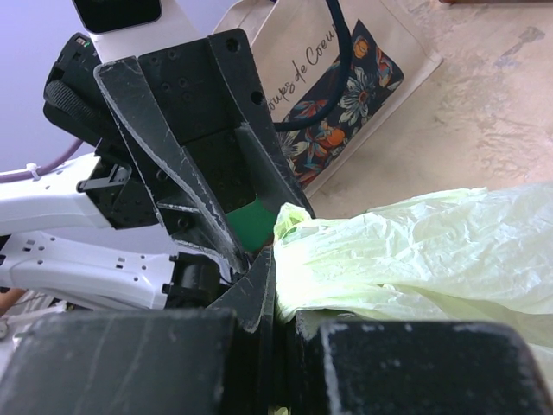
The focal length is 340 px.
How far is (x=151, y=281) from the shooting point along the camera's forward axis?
16.84 inches

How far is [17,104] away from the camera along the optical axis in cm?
59.7

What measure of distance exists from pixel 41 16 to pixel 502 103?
68.9 centimetres

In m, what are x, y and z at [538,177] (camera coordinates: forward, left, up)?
(0.313, -0.238, 0.033)

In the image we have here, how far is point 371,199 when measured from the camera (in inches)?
18.32

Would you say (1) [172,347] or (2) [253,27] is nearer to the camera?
(1) [172,347]

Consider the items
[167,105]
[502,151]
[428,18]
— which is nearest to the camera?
[167,105]

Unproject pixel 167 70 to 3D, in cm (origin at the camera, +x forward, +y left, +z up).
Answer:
(17.9, 6.2, 7.6)

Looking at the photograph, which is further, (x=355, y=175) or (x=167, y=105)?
(x=355, y=175)

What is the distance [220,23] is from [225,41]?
0.438 metres

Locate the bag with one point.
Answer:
[415, 251]

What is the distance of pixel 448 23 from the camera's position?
519 millimetres

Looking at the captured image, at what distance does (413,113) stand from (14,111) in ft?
2.224

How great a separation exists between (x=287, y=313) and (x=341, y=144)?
1.520ft

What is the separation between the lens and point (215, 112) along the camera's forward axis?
0.197 m

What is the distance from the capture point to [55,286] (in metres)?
0.403

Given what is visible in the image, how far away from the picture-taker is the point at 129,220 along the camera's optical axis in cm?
31.2

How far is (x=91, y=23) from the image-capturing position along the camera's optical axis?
0.169 meters
